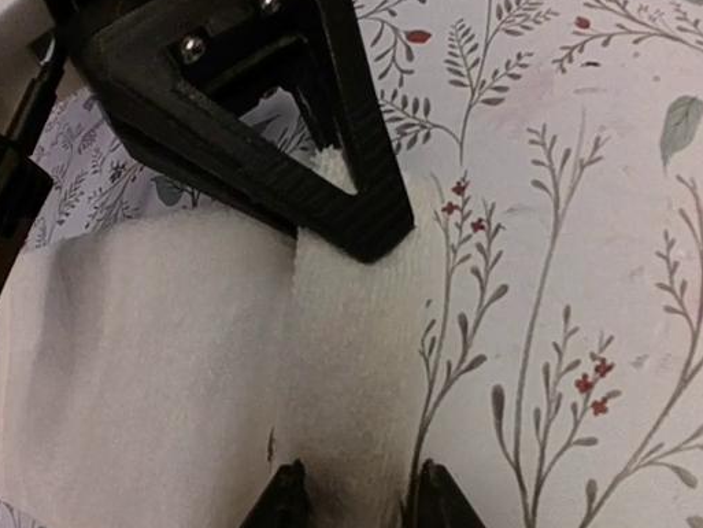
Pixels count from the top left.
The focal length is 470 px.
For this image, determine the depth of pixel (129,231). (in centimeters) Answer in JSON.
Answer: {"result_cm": 16.9}
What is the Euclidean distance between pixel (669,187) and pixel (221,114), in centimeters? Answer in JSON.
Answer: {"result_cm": 10.6}
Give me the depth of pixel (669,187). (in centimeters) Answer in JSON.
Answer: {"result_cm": 9.6}
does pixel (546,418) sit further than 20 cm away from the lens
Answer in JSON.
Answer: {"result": false}
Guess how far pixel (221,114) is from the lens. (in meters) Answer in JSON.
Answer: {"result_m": 0.091}
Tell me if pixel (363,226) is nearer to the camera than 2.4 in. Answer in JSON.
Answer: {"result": false}
